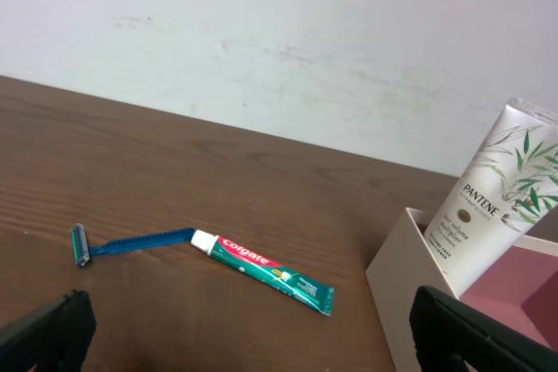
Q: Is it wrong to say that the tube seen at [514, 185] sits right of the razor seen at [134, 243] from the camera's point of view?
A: No
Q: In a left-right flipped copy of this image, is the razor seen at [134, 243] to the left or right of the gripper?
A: Right
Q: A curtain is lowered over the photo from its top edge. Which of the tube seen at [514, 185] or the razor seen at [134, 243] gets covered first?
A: The tube
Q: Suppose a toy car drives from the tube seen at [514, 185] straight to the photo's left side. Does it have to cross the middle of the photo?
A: Yes
